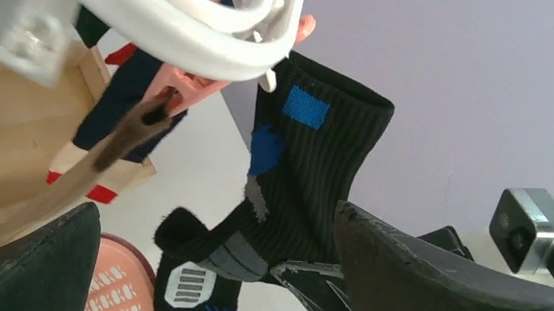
If some code reports x(the pink clip at column 195, row 93) > x(the black sock at column 311, row 170) for this photo, which way across the image, right or left, does its x-axis run?
a: left
b: right
Answer:
a
Which way does the pink clip at column 195, row 93 slide in the picture if it's pulled away from the black sock at column 311, row 170, left or right?
a: right
b: left
Answer:
b
If someone viewed this photo upside down, would the pink clip at column 195, row 93 look higher than the black sock at column 311, row 170 to them?
a: yes
b: no
Answer:
b
